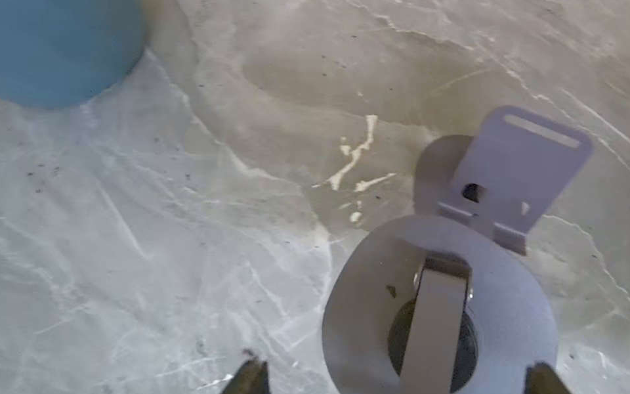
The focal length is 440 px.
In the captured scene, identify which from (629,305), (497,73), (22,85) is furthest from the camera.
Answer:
(497,73)

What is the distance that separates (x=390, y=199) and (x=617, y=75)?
230mm

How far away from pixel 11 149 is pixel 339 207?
20.9 centimetres

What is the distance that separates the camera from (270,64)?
328 millimetres

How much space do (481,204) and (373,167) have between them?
0.281 feet

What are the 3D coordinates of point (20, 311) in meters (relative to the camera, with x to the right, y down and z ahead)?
(-0.162, 0.057, 0.291)

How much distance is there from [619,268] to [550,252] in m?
0.054

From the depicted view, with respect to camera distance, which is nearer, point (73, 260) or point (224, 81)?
point (73, 260)

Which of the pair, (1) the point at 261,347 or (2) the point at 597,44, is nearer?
(1) the point at 261,347

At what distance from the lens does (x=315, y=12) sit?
0.339m

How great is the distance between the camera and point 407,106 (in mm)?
323

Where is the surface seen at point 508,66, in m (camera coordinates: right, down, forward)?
(0.160, -0.101, 0.333)

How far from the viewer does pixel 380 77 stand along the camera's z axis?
327mm

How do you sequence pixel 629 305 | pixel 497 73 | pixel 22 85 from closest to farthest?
pixel 22 85
pixel 629 305
pixel 497 73

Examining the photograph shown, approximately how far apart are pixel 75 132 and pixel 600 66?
404mm

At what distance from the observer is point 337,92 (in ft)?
1.064

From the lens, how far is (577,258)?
0.299m

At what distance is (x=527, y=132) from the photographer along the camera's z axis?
209 millimetres

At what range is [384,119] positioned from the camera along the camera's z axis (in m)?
0.320

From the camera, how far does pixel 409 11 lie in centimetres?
34.2

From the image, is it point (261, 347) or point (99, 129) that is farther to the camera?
point (99, 129)

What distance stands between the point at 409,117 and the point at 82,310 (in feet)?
0.772

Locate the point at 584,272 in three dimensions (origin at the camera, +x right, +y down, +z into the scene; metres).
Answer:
(0.194, 0.050, 0.297)
